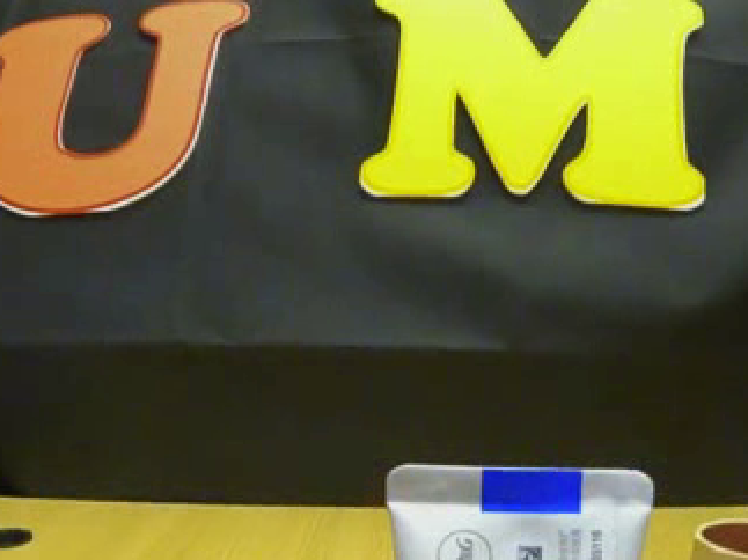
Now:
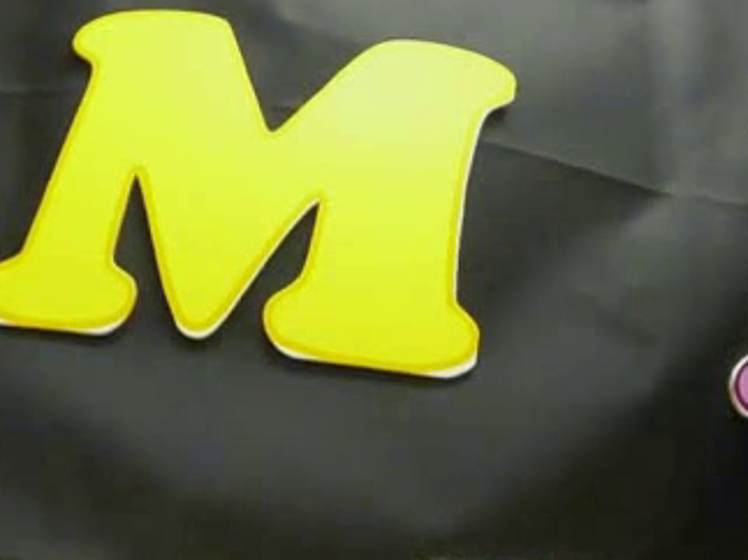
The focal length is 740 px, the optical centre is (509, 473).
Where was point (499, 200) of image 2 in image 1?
[702, 93]
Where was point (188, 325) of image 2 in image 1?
[514, 186]
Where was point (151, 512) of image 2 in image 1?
[511, 307]
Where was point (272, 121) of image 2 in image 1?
[542, 50]
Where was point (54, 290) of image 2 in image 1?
[417, 170]
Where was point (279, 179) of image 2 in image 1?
[556, 89]
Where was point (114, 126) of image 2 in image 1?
[430, 60]
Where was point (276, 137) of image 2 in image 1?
[548, 61]
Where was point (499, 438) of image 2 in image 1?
[724, 248]
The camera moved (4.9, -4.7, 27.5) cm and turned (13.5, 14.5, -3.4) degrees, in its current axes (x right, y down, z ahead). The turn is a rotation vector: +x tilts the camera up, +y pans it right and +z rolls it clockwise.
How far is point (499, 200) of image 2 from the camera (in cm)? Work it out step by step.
Same point in image 1: (702, 93)
Lens distortion: too large to triangulate
Depth by eye ≈ 51.2 cm
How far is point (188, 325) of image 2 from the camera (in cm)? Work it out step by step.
Same point in image 1: (514, 186)
Lens distortion: too large to triangulate
Depth by eye ≈ 43.0 cm
